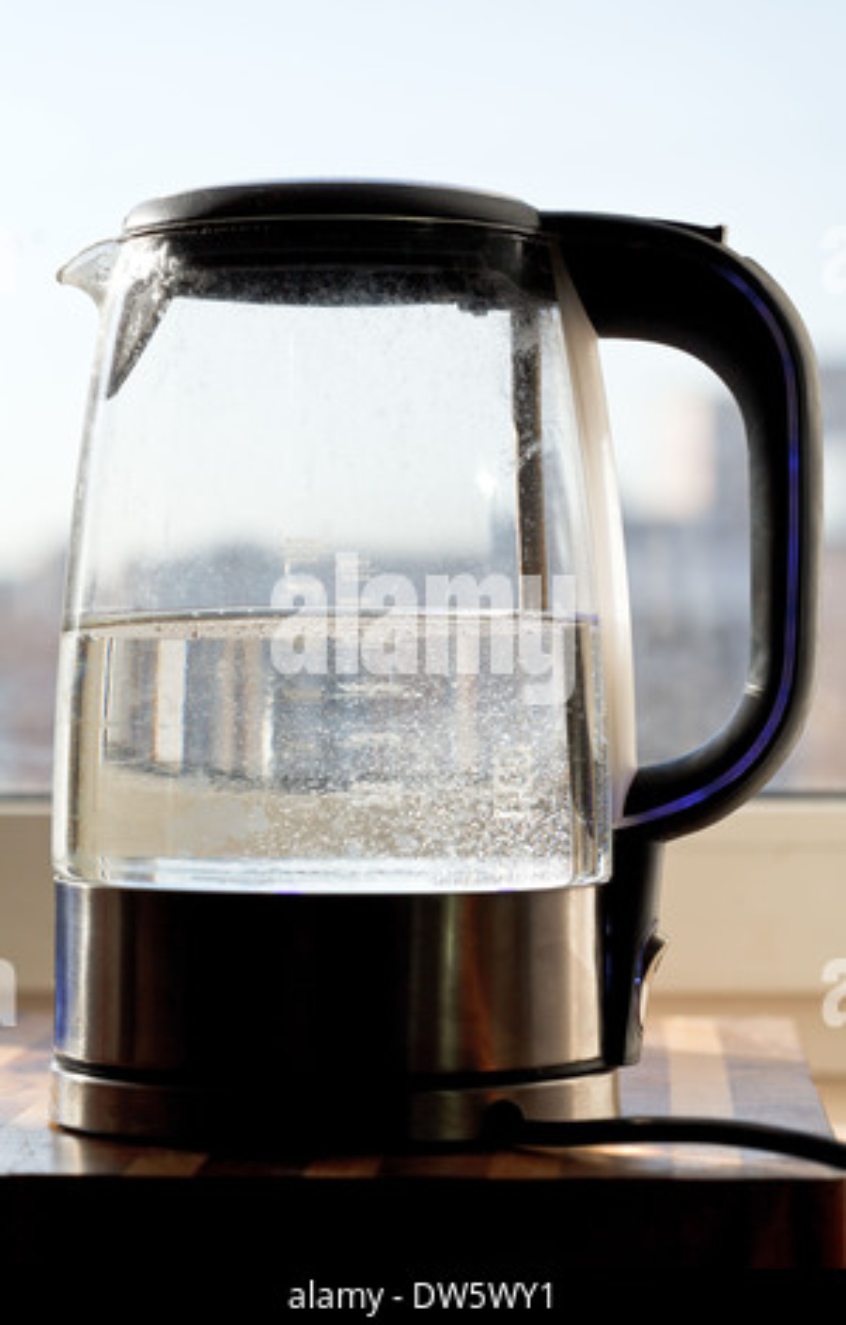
Figure out the length of the stainless steel base @ (322,1013). Answer in cm.
=> 13.9cm
For the electric kettle @ (382,655), is its width over 7.9cm? Return a boolean.
=> True
How big is the kettle black lid along its longest side? Answer in cm.
=> 10.6cm
Checking: how far is the kettle black handle from my camera right now? Answer in cm.
=> 77.5cm
Quick check: how far is the electric kettle @ (382,655) from the water inside kettle @ (334,754)? Answer in cm.
=> 2.9cm
Please estimate the real-world length of the water inside kettle @ (334,754), taking its longest visible dimension. Answer in cm.
=> 14.2cm
